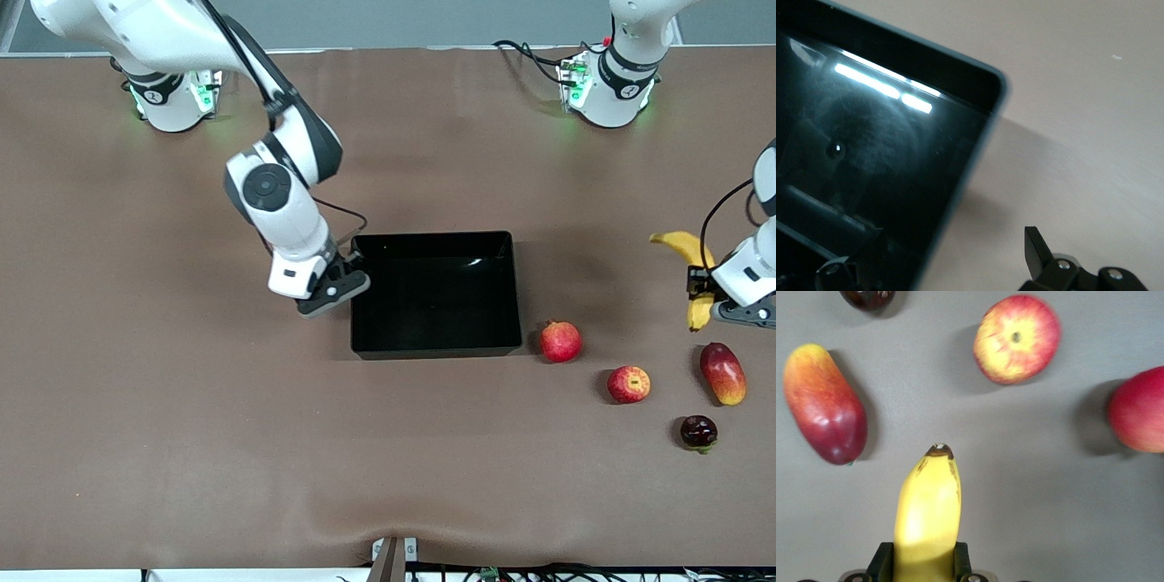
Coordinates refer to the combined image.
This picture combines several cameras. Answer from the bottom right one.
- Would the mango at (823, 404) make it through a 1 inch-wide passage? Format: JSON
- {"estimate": false}
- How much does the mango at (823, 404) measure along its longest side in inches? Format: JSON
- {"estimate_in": 4.5}
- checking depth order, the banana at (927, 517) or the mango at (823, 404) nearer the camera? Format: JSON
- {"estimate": "banana"}
